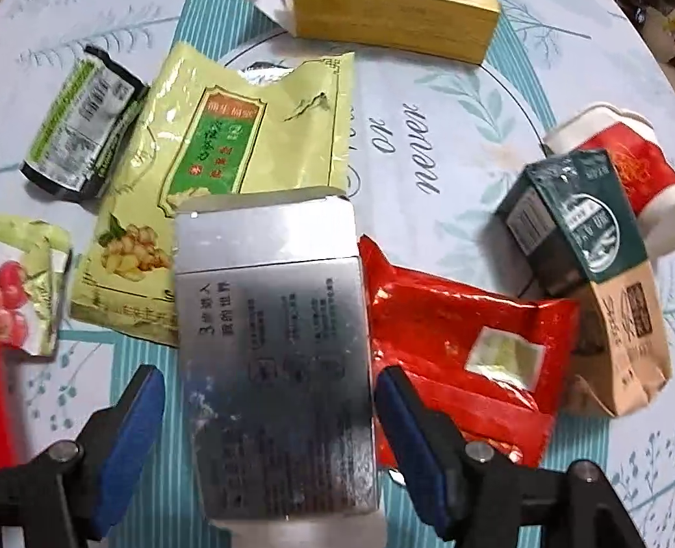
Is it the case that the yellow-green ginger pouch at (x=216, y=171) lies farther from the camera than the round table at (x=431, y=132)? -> no
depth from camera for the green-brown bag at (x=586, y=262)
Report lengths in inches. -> I'd say 5.2 inches.
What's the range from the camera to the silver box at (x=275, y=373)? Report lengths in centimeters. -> It's roughly 11.5 centimeters from the lens.
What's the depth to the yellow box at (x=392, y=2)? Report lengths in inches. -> 6.7 inches, roughly.
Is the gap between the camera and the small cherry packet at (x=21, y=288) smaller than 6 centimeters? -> no
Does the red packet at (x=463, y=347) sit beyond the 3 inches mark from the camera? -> yes
